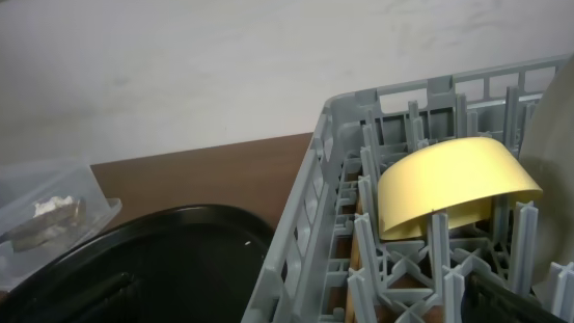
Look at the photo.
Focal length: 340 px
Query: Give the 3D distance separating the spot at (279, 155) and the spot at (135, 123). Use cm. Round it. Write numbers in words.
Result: Thirty-five centimetres.
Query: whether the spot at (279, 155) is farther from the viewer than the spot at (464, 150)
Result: Yep.
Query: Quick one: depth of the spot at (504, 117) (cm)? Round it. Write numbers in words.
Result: Thirty-nine centimetres.
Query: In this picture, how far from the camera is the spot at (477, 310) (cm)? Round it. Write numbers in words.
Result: Eight centimetres.
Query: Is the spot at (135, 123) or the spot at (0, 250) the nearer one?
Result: The spot at (0, 250).
